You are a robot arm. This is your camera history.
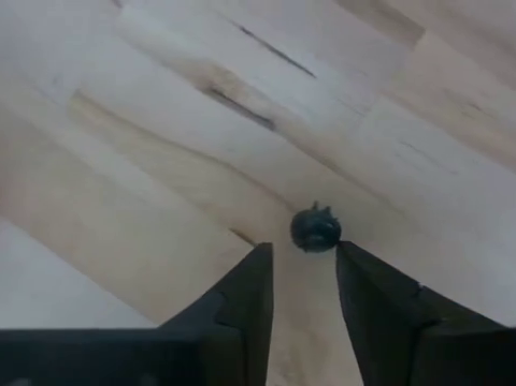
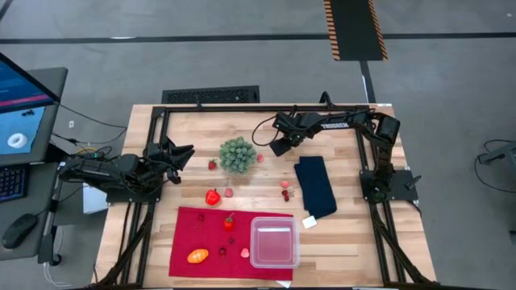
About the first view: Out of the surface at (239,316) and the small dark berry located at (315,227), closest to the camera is the surface at (239,316).
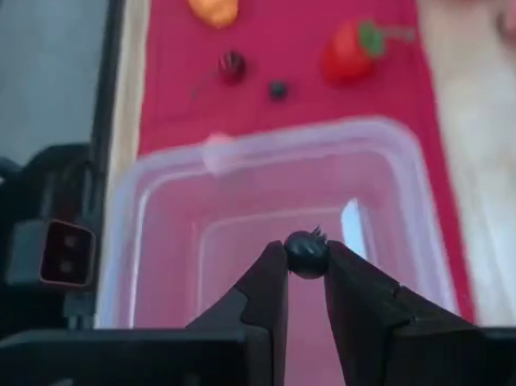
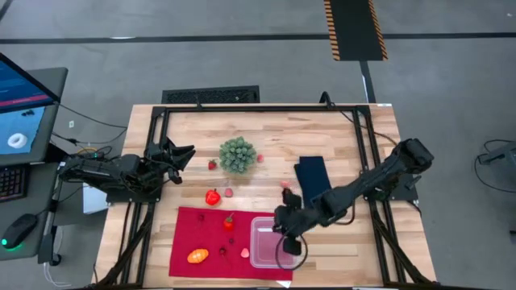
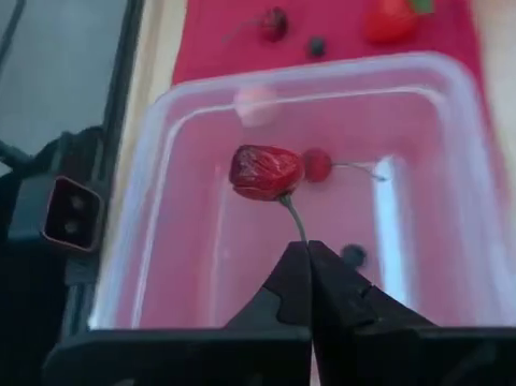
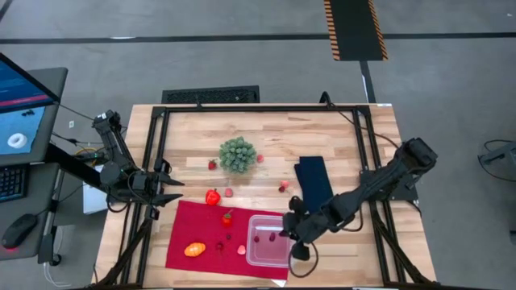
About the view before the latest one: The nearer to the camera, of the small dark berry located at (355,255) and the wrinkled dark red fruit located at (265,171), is the wrinkled dark red fruit.
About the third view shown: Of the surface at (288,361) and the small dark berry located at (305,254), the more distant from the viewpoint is the surface at (288,361).
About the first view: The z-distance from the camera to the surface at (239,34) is 0.113 m.
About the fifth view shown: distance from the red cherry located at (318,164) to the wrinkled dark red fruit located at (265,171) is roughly 0.116 m
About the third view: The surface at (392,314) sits 0.061 m from the camera.
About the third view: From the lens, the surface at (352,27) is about 0.242 m away.
